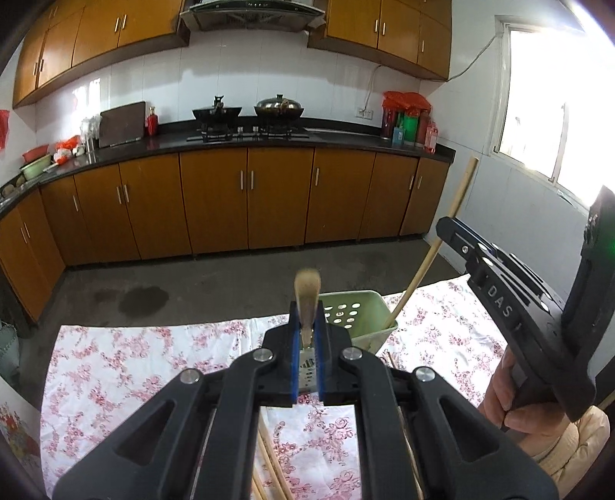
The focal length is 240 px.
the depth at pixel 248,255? It's roughly 1.52 m from the lens.
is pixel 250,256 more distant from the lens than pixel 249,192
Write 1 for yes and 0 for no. 1
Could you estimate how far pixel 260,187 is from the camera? It's about 1.27 m away.
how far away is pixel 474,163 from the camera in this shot 0.14 m.
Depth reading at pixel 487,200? It's 1.26 m away.
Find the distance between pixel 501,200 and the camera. Depth: 1.16 m.
